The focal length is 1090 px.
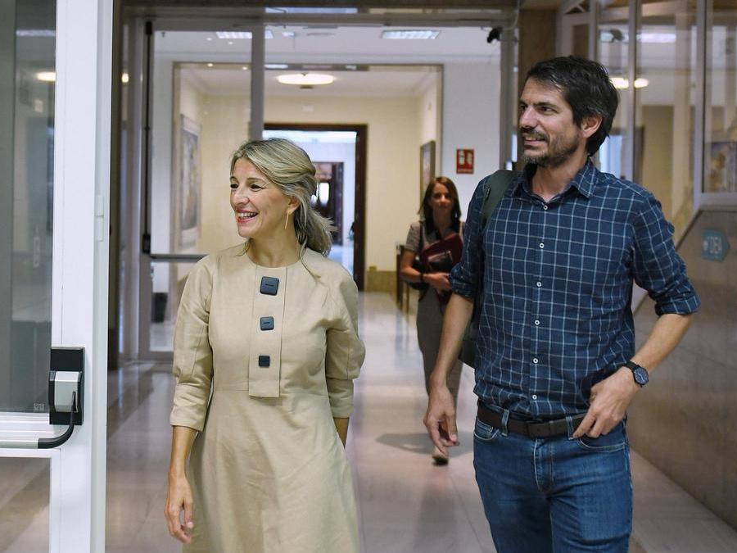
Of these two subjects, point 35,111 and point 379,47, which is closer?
point 35,111

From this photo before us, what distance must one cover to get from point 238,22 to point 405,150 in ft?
29.4

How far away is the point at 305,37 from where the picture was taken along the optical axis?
12321 mm

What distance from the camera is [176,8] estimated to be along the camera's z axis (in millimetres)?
8947

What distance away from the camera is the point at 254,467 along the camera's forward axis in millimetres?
2335

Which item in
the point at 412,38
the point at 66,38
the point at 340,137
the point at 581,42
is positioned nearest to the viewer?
the point at 66,38

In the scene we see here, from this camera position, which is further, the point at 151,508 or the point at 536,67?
the point at 151,508

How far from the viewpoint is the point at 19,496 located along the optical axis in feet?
7.19

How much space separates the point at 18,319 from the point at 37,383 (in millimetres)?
135

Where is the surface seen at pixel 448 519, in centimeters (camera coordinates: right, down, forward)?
(36, 108, 486)

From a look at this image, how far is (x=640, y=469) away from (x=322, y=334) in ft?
12.9

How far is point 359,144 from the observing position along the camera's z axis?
1796 cm

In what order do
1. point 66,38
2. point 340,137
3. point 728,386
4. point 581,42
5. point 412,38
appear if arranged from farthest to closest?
point 340,137, point 412,38, point 581,42, point 728,386, point 66,38

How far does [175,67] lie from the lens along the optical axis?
31.2 ft

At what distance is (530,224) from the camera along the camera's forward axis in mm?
2360

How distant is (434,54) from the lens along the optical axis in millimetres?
13797

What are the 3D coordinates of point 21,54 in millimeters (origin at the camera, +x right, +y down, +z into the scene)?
(-694, -444, 2195)

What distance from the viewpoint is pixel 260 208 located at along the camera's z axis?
240 cm

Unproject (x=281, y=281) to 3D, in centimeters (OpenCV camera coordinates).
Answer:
(-19, 1, 242)

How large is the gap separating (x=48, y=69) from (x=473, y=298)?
3.52 feet

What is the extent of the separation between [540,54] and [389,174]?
33.0 ft

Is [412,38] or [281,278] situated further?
[412,38]

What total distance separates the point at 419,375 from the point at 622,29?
358cm
